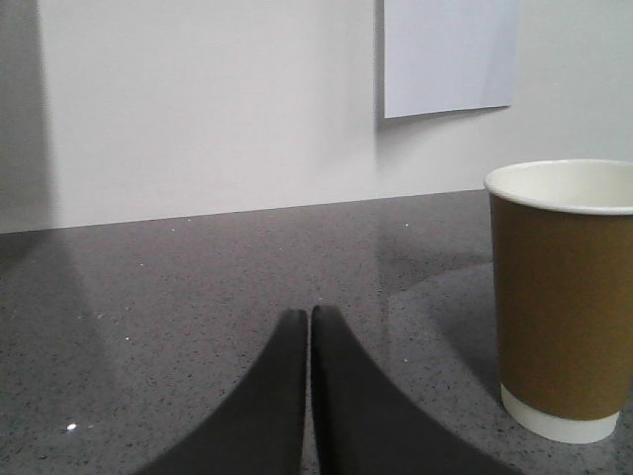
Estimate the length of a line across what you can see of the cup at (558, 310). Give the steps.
True size: about 14.9 cm
Edges: (558, 160), (558, 441)
Apparent size = 441 - 160 = 281 px
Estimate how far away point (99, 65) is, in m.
0.594
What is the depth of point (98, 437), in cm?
26.9
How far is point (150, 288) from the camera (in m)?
0.438
